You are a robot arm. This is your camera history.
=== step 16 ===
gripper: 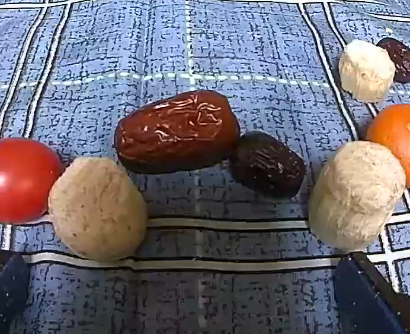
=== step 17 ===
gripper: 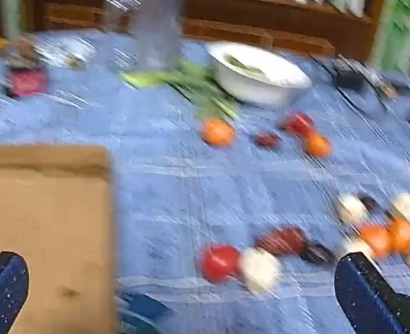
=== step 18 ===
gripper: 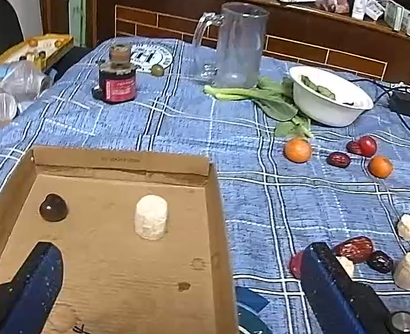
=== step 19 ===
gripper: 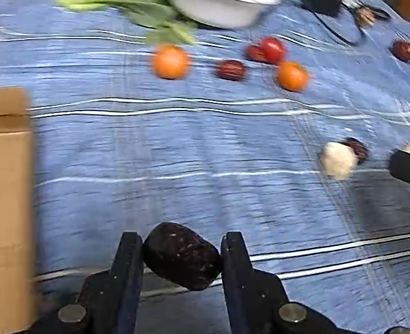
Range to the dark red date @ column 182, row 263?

~117 mm

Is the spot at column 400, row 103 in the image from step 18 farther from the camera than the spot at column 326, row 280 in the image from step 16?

yes

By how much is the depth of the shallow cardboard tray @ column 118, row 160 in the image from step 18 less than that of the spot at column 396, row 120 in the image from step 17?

175 mm

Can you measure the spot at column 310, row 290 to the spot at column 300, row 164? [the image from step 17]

~177 mm

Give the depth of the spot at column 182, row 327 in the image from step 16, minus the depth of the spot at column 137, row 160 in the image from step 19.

-158 mm

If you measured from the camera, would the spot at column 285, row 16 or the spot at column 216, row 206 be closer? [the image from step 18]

the spot at column 216, row 206

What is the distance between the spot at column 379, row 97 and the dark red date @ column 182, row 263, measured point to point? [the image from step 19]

~358 mm

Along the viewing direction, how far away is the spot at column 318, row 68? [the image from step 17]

~708 mm

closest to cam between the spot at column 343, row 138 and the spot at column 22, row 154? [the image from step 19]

the spot at column 22, row 154

